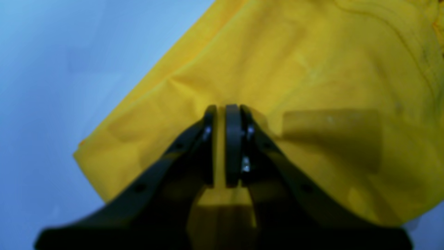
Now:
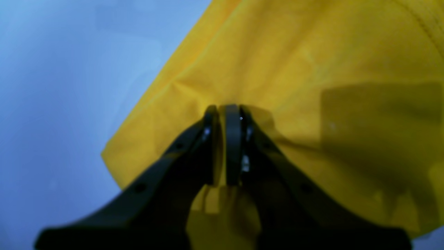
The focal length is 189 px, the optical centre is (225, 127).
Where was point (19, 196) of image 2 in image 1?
out of view
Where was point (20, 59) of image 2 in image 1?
out of view
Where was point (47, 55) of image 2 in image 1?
out of view
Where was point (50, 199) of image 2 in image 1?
out of view
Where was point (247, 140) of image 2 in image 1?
on the gripper
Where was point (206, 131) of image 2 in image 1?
on the gripper
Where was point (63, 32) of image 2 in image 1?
out of view
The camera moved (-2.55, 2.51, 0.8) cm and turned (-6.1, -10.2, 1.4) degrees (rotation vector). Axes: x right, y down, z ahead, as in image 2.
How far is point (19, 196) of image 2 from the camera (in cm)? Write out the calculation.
In image 1: out of view, so can't triangulate
Depth ≈ 16.1 cm
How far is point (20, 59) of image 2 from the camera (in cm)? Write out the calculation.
In image 1: out of view, so can't triangulate
Depth ≈ 14.7 cm
